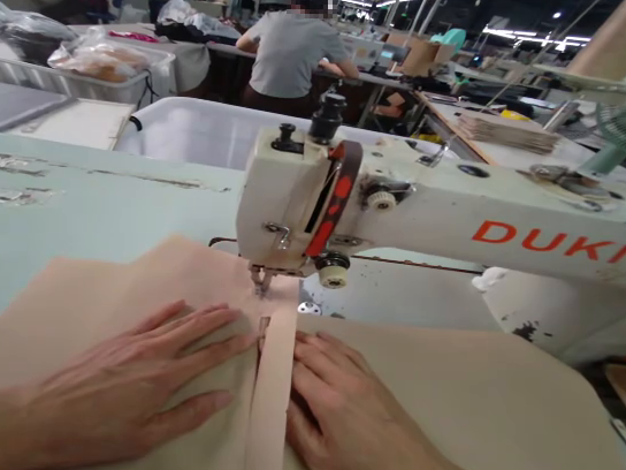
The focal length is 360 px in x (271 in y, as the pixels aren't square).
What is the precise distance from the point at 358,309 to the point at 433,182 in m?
0.218

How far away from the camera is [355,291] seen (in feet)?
1.333

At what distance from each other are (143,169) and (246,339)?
38.2 centimetres

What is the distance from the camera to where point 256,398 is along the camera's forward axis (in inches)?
10.63

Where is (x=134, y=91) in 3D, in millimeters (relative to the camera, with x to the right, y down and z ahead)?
(-671, -715, 1222)

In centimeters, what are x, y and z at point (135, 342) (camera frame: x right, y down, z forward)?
(-12.5, 9.9, 25.5)

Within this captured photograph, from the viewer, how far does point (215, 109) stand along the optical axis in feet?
3.701

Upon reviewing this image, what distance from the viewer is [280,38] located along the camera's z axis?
140.6cm

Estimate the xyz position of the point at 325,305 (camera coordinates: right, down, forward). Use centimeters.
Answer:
(1.2, 9.3, 37.5)

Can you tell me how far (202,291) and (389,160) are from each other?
0.237 meters

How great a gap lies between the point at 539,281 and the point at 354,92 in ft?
6.804

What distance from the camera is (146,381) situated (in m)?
0.235

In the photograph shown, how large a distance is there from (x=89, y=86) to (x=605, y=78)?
4.861 feet

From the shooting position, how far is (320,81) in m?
2.177

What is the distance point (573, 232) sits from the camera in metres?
0.241

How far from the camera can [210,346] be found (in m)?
0.285

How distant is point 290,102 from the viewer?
1.690 metres

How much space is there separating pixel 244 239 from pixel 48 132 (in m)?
0.630
